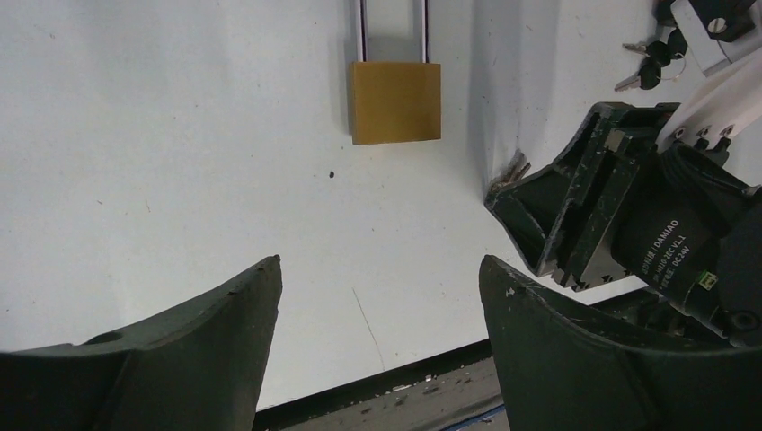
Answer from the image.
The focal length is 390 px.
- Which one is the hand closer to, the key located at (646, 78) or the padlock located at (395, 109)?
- the padlock
